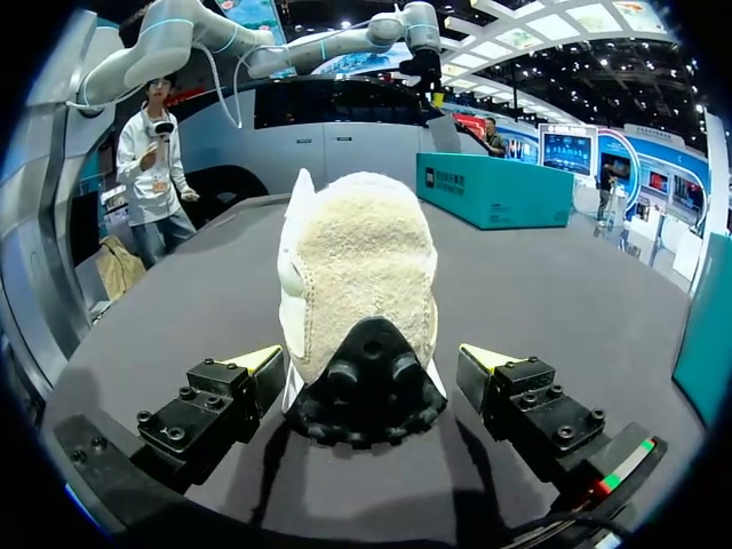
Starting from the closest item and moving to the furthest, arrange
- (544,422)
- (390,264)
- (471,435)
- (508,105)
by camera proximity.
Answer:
1. (544,422)
2. (390,264)
3. (471,435)
4. (508,105)

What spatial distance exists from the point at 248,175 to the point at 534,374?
106.49 inches

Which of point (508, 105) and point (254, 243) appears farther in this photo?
point (508, 105)

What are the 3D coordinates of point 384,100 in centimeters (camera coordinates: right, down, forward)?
(14.6, -182.1, 225.5)

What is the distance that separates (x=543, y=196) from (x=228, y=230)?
697 millimetres

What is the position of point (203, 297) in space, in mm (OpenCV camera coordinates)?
(-192, 39, 227)

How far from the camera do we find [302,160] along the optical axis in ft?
7.45

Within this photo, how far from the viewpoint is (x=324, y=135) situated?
87.35 inches

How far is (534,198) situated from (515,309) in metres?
0.34

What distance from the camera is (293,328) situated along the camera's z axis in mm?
87

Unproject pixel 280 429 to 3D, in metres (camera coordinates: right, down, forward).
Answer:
(-0.051, 0.094, 0.107)

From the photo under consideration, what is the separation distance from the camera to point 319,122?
216.3cm

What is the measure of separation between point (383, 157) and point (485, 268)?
2.41 metres

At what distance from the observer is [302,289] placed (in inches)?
3.06

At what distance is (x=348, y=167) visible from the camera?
7.822 feet

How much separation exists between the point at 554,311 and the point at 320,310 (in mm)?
233

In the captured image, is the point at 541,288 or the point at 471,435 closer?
the point at 471,435

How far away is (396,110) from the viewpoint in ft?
7.60

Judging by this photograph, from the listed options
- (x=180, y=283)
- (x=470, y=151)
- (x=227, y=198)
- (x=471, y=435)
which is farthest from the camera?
(x=470, y=151)

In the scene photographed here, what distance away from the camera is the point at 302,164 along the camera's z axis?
2.28 meters

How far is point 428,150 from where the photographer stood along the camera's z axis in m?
2.47

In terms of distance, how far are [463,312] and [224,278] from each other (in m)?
0.28
